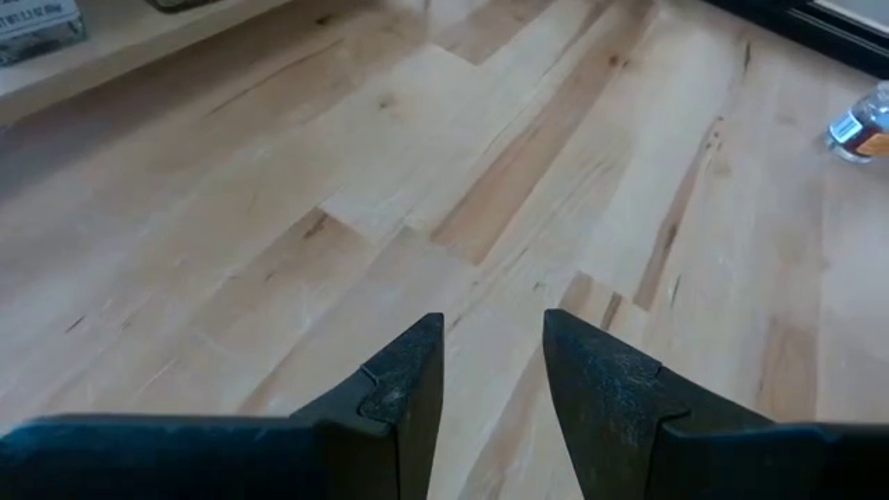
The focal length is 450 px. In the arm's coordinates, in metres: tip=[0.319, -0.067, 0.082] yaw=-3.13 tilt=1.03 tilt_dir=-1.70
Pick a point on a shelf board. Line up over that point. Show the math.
Shelf board: pixel (134, 34)
Where the gripper would land: (423, 435)
Gap right in the picture ~ -0.156 m
Gap up in the picture ~ 0.163 m
Picture right, in the arm's axes = (cos(yaw), sin(yaw)) = (cos(-3.13), sin(-3.13)) = (-1.000, -0.012)
Picture up, in the arm's axes = (-sin(yaw), cos(yaw)) = (0.012, -1.000)
Move = gap right * picture right + gap up * picture up = -0.156 * (-1.000, -0.012) + 0.163 * (0.012, -1.000) = (0.158, -0.161) m
Goal = tip + move = (0.319, -0.067) + (0.158, -0.161) = (0.477, -0.228) m
Length of the move = sqrt(0.158**2 + (-0.161)**2) = 0.226 m
Lined up before moving (within 0.02 m)? 0.226 >= 0.02, so no
